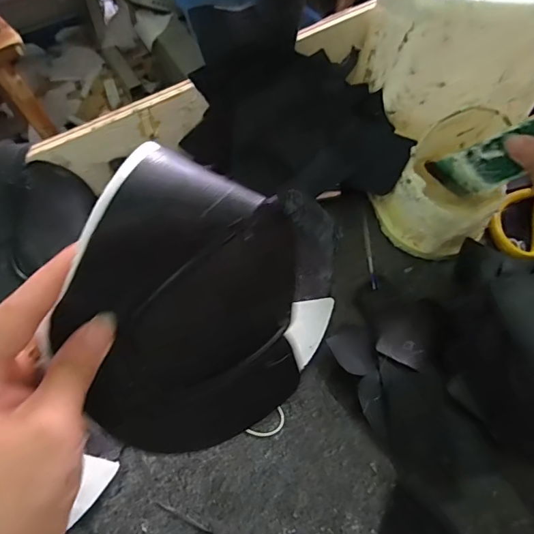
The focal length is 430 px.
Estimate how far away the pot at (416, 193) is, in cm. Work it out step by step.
Edge pixels: (507, 117), (397, 248)
True span ≈ 15.7 cm
Span in the image = √((507 - 397)² + (248 - 117)²) = 171 px
Distance = focal length × true span / span in the image = 430 × 15.7 / 171 = 39.5 cm
